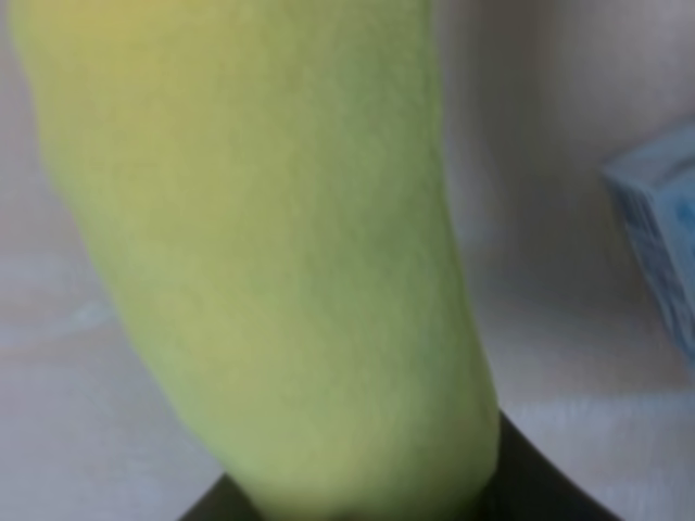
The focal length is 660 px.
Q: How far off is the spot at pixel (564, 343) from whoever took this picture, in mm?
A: about 271 mm
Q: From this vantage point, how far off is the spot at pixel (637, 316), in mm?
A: about 269 mm
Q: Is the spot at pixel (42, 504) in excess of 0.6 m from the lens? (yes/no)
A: no
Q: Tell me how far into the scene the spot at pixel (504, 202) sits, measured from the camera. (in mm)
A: about 252 mm
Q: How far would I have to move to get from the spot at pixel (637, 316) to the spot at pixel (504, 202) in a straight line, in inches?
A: about 3.0 in
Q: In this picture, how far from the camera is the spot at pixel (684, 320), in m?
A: about 0.248 m
